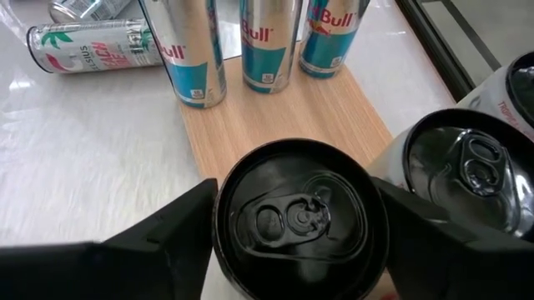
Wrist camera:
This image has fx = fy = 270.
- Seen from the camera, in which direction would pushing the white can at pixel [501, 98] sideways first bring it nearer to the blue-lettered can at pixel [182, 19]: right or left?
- Left
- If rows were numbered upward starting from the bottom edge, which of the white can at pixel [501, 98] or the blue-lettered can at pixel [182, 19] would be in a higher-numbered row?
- The blue-lettered can
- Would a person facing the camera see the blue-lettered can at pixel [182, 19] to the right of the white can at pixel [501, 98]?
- Yes
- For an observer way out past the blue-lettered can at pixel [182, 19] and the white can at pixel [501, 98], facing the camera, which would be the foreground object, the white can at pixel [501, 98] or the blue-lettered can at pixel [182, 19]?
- The blue-lettered can
